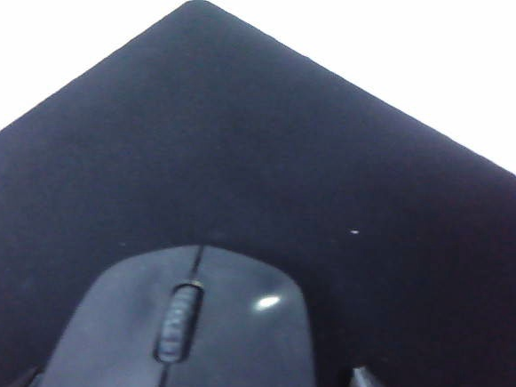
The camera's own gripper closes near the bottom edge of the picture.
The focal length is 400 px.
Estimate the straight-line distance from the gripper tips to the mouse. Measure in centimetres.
1.1 centimeters

